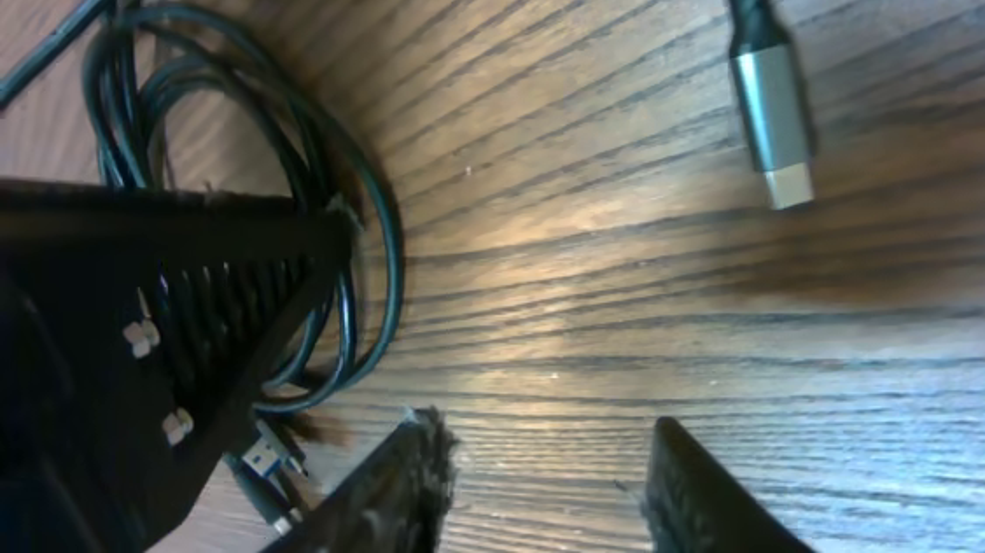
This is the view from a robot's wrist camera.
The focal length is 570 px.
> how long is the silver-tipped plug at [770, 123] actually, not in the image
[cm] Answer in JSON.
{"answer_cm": 2.9}
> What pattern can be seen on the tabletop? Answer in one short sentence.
The tabletop has dark, streaky grain lines running across it.
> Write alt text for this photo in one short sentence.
A coiled dark cable and a silver cable plug lie on a brown tabletop, with dark gripper fingers at the bottom edge.
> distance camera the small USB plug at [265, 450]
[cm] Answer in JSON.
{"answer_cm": 20.8}
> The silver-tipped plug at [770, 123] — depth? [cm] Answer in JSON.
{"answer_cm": 10.4}
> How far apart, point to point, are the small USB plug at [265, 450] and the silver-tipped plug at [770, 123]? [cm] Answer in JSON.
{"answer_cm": 20.6}
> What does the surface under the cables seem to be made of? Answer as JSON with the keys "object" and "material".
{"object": "surface under the cables", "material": "wood or a wood-look finish"}
